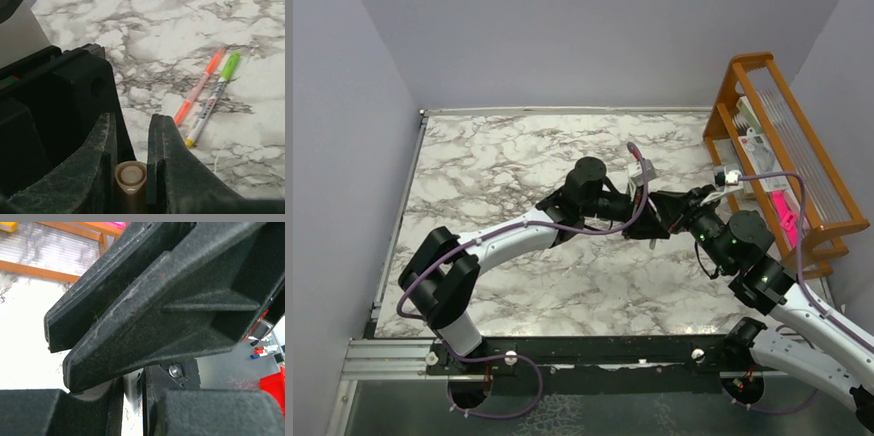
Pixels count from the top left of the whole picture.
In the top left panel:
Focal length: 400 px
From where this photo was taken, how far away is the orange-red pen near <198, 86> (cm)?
51.7 centimeters
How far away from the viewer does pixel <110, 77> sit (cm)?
15.8 centimeters
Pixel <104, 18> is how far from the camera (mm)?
702 millimeters
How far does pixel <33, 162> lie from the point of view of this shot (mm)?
138 millimeters
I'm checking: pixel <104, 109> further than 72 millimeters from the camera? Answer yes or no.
Yes
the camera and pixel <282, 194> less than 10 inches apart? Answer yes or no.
No
